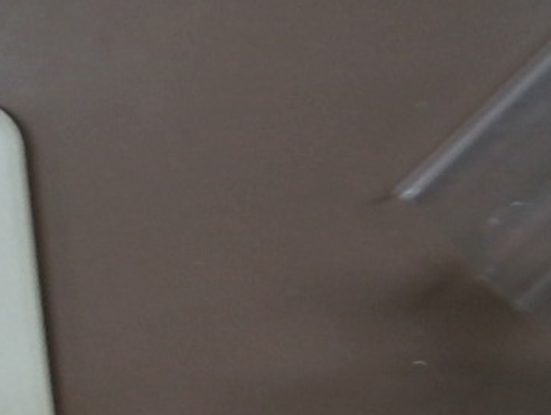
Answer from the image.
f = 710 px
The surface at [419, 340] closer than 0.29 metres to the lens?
Nope.
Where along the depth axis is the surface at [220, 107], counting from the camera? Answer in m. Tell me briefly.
The surface at [220, 107] is at a depth of 0.494 metres.
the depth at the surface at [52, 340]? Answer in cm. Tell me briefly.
The z-distance from the camera to the surface at [52, 340] is 50.5 centimetres.
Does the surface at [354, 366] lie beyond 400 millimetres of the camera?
Yep.
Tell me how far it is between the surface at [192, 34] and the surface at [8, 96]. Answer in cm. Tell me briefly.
distance from the surface at [192, 34] to the surface at [8, 96] is roughly 13.5 centimetres
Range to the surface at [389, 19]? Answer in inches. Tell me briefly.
The surface at [389, 19] is at a depth of 19.4 inches.
